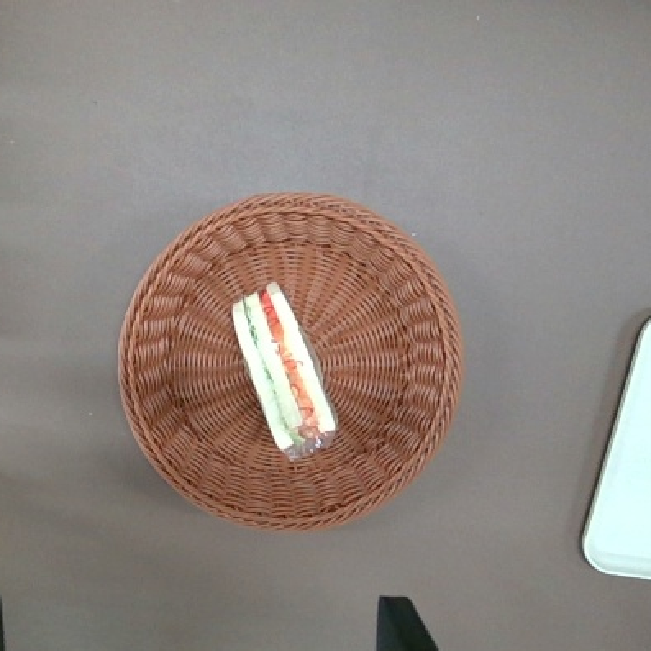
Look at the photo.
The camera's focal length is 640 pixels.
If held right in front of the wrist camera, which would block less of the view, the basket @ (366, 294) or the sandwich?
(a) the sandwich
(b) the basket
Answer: a
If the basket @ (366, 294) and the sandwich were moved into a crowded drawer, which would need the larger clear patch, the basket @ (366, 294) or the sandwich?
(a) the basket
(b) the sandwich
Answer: a
